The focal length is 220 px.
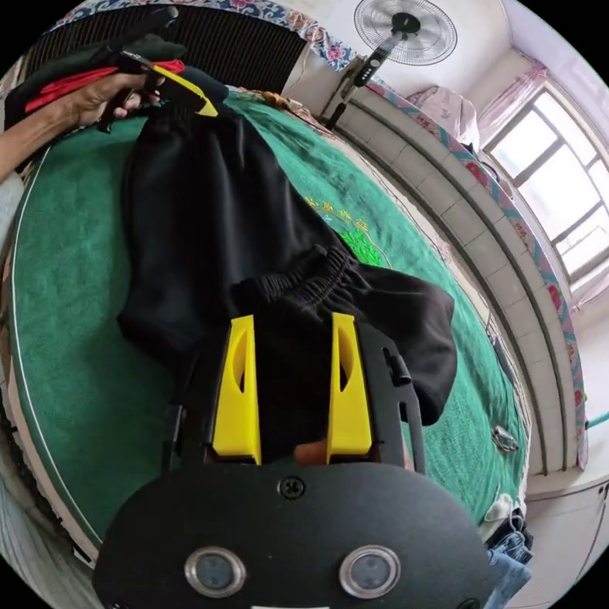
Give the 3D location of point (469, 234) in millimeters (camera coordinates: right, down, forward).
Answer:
(933, -411, 998)

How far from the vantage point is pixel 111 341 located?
13.7 centimetres

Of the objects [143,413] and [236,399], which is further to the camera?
[143,413]

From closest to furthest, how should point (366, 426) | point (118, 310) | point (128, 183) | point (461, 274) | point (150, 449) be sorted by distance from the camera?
point (366, 426)
point (150, 449)
point (118, 310)
point (128, 183)
point (461, 274)

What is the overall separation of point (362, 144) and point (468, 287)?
1.178 metres

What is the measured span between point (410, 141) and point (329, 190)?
1076mm

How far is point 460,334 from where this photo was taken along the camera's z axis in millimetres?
380

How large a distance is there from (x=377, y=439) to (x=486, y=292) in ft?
4.694

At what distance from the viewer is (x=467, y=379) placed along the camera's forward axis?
1.131 ft

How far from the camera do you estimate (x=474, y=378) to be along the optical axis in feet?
1.172

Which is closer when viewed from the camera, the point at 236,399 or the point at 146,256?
the point at 236,399

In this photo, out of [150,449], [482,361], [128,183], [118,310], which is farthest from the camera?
[482,361]

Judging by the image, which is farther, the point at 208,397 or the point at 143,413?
the point at 143,413

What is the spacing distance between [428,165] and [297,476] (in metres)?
1.458

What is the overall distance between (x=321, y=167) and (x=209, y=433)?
559 millimetres

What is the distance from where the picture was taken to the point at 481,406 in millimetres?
335

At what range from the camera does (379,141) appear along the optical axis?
1113 mm

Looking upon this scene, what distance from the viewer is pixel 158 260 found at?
0.180 metres

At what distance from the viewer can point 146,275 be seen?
0.168 meters

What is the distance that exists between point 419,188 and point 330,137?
72.0 cm

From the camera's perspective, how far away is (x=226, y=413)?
0.214 feet

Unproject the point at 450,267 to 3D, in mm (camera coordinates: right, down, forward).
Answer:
(425, -114, 552)

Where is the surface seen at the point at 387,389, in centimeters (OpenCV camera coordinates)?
(3.2, 3.2, 7.5)
